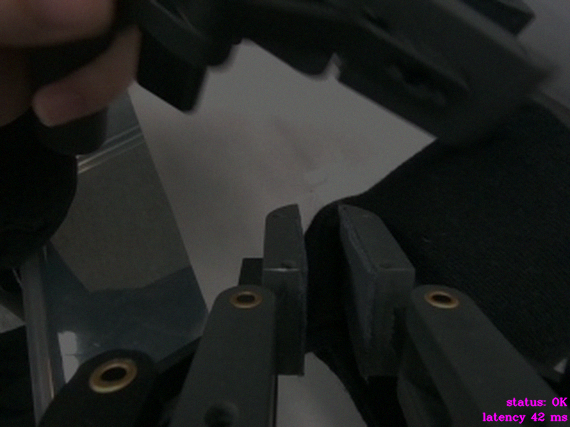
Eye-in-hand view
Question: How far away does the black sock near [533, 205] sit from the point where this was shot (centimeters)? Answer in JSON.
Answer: {"estimate_cm": 8.0}

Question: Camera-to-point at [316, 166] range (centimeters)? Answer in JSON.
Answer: {"estimate_cm": 17.6}

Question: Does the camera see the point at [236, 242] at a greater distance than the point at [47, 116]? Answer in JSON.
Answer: {"estimate": true}

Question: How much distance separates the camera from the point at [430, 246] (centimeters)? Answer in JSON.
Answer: {"estimate_cm": 8.3}

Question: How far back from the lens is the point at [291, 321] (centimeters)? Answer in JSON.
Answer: {"estimate_cm": 7.6}

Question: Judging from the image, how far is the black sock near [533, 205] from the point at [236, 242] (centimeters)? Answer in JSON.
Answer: {"estimate_cm": 10.9}

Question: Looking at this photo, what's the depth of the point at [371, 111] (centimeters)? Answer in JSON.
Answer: {"estimate_cm": 19.0}

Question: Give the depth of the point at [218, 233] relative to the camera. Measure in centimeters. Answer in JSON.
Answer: {"estimate_cm": 16.5}

